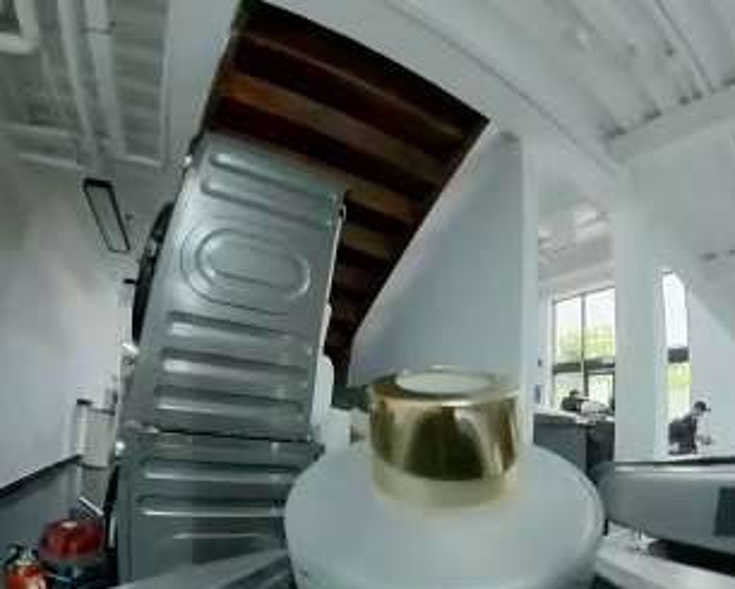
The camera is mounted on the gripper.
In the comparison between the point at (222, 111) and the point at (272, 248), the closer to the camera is the point at (272, 248).
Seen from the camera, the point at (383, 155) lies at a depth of 1.86 m.
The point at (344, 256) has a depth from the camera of 2.36 m.
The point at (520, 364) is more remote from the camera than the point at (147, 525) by 0.62 m.
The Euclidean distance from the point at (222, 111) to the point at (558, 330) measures 6.22 m.
